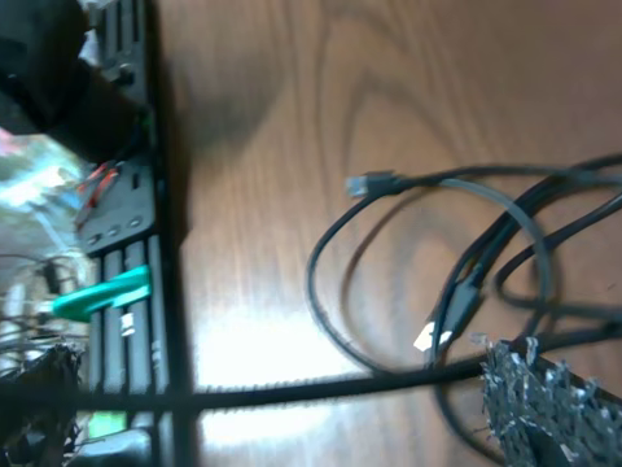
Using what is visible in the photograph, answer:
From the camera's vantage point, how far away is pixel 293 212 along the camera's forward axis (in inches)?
11.20

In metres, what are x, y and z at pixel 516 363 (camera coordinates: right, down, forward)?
(0.039, 0.025, 0.084)

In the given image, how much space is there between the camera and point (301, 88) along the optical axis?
32.3 centimetres

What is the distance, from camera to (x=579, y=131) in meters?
0.245

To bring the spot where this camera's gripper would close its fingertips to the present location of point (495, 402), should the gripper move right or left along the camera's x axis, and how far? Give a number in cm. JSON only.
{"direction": "right", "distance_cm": 4.8}

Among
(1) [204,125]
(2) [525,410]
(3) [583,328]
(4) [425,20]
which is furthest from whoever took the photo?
(1) [204,125]

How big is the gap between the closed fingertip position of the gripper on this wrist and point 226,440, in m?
0.175

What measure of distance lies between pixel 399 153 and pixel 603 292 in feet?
0.428

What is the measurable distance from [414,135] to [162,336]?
8.13 inches

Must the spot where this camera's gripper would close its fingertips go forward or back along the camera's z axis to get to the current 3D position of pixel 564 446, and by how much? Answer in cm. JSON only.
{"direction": "back", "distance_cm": 2.4}

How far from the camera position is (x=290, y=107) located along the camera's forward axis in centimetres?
32.0

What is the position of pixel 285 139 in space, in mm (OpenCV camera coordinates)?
(-19, -69, 310)

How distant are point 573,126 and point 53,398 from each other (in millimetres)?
275

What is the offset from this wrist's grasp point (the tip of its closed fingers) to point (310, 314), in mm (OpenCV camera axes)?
(8, 14, 160)

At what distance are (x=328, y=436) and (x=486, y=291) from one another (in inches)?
4.47

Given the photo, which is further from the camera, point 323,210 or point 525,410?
point 323,210

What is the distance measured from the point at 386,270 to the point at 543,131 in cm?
11.9

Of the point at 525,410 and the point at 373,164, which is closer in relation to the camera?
the point at 525,410

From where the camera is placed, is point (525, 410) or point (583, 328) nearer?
point (525, 410)

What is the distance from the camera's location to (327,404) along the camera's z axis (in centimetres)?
23.3

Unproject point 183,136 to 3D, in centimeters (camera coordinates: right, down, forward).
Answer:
(-10.8, -8.2, 34.6)

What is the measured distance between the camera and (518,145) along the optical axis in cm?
25.3

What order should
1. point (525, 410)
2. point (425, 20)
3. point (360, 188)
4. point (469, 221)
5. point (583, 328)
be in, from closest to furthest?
1. point (525, 410)
2. point (583, 328)
3. point (469, 221)
4. point (360, 188)
5. point (425, 20)

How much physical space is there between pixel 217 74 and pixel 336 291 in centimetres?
22.6

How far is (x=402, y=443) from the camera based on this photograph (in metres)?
0.215

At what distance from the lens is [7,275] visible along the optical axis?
136.9cm

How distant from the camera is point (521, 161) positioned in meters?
0.249
